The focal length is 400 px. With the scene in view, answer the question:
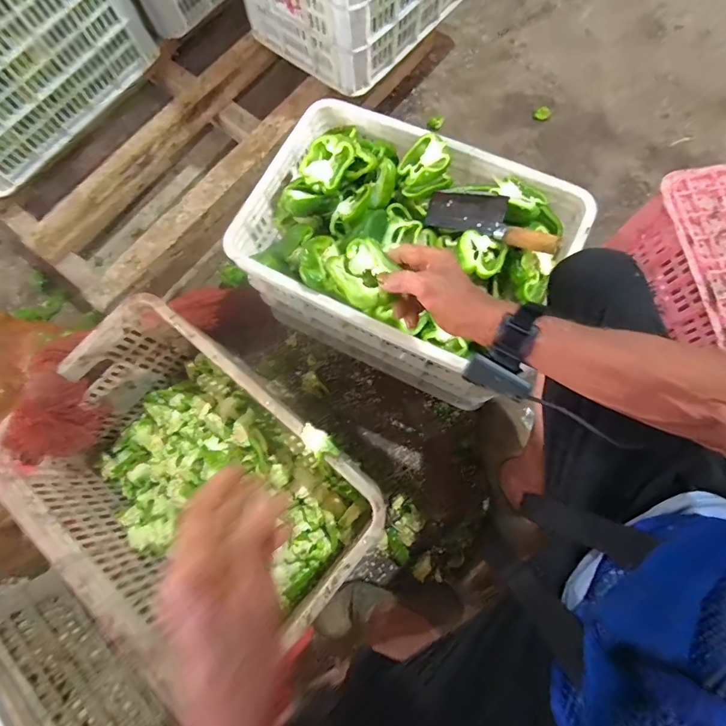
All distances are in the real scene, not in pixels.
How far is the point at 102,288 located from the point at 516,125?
104.4 centimetres

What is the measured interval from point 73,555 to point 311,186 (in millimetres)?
644

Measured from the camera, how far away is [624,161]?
3.165ft

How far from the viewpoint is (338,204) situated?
0.66m

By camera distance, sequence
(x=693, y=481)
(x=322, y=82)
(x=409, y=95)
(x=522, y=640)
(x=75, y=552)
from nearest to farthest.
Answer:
(x=522, y=640), (x=693, y=481), (x=75, y=552), (x=322, y=82), (x=409, y=95)

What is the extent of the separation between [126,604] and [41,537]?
14.7 centimetres

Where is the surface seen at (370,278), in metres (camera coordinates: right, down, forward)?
(0.009, -0.101, 0.481)

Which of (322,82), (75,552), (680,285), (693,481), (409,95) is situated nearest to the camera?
(693,481)

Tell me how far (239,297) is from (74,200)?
0.40 m

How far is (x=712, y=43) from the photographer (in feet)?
3.52

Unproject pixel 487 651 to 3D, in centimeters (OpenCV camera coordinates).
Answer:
(11.1, 25.6, 35.8)

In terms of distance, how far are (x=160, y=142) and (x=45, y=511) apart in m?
0.78

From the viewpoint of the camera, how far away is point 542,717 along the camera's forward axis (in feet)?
1.08

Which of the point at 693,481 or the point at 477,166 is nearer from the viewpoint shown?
the point at 693,481

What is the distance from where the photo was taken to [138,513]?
69.6 centimetres

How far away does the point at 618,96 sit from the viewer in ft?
3.55

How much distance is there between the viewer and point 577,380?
397mm

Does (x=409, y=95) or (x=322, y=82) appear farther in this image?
(x=409, y=95)

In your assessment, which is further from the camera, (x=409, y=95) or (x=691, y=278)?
(x=409, y=95)

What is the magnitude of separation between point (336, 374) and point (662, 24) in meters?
1.37

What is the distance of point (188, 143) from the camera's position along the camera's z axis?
930 millimetres

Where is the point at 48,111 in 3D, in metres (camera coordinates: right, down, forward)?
(-0.632, -0.506, 0.811)

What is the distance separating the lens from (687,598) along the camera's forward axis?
1.062 feet
